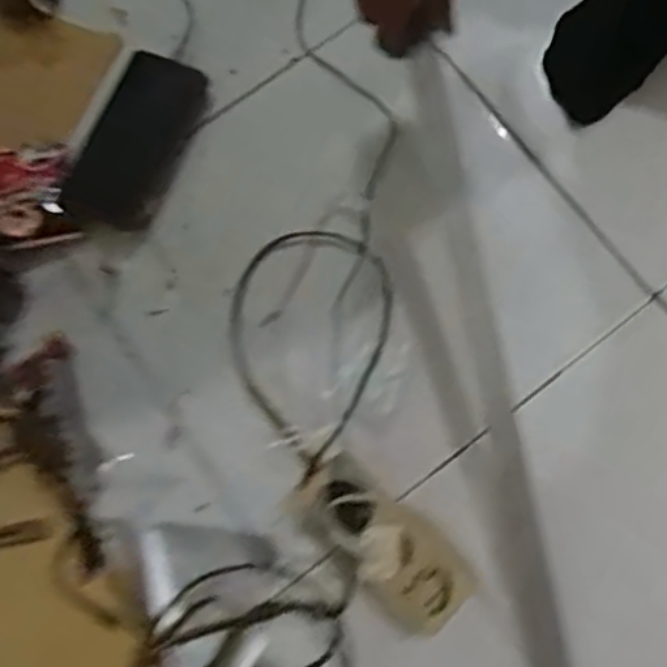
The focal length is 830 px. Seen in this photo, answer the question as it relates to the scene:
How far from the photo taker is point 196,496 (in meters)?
0.770

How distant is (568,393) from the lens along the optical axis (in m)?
0.721

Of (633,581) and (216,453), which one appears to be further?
(216,453)

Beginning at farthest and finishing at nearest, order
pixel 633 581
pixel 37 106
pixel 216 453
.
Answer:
pixel 37 106
pixel 216 453
pixel 633 581

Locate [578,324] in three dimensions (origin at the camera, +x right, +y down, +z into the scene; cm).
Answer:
(22.1, -0.8, 72.7)

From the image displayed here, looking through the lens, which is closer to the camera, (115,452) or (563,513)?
(563,513)

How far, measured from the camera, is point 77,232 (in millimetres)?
832

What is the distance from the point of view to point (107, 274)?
0.820 metres

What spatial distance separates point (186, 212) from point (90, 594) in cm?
34.2

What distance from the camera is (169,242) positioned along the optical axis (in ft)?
2.697

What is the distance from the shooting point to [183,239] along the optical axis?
2.693ft

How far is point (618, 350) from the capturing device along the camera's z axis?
0.727 meters

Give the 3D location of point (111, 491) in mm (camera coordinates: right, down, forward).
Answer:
(-182, 132, 778)

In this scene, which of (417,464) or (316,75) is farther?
(316,75)

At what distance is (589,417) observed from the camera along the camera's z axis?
2.358ft

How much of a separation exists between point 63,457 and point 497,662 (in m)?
0.404

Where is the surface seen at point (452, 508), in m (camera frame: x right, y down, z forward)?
(0.101, 0.144, 0.699)

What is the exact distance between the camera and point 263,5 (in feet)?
2.731

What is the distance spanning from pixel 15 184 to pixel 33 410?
208 millimetres

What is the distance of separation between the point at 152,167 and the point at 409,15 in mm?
319

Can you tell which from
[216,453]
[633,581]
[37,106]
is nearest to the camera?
[633,581]

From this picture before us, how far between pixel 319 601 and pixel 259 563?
0.201 feet

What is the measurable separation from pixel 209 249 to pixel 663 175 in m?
0.437
